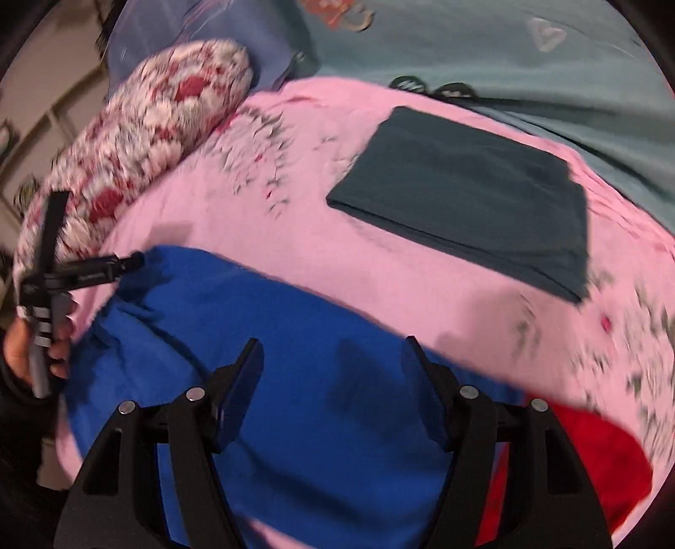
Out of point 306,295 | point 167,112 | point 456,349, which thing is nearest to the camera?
point 456,349

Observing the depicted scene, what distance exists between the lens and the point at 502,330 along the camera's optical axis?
0.162 m

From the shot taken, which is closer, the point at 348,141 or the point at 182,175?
the point at 348,141

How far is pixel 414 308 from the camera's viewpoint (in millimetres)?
187

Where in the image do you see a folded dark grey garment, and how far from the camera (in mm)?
[473, 190], 203 mm

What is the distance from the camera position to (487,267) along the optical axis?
18.7 cm

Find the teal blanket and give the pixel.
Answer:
[547,63]

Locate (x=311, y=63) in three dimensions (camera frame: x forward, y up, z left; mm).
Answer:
(410, 448, 48)

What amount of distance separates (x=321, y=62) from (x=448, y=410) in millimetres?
596

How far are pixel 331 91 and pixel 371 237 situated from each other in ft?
1.002

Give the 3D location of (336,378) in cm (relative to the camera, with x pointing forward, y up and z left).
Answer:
(17.3, -7.2, -0.2)

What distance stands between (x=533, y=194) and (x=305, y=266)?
221 millimetres

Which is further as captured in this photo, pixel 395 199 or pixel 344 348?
pixel 395 199

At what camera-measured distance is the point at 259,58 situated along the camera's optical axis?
0.394 meters

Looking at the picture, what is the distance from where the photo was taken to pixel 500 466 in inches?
4.47

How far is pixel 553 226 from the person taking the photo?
15.8 centimetres

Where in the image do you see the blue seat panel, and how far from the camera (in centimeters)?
[295,359], 18.5 centimeters

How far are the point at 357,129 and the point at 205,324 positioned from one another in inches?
11.86

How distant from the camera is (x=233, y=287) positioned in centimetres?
22.1

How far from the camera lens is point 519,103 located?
0.729ft
